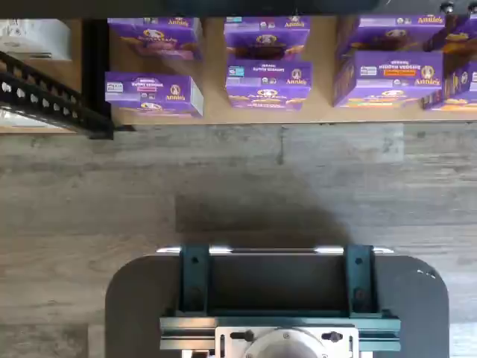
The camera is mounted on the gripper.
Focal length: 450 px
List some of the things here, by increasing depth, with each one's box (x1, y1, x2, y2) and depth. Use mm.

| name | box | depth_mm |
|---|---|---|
| purple Annie's box | [335, 51, 443, 108] | 726 |
| purple Annie's box | [226, 60, 312, 110] | 732 |
| purple Annie's box | [105, 72, 203, 117] | 735 |
| purple Annie's box | [336, 15, 445, 59] | 773 |
| purple Annie's box | [224, 16, 310, 60] | 774 |
| purple Annie's box | [423, 62, 477, 111] | 780 |
| white box | [0, 19, 71, 60] | 795 |
| purple Annie's box | [108, 17, 202, 60] | 799 |
| purple Annie's box | [428, 13, 477, 55] | 846 |

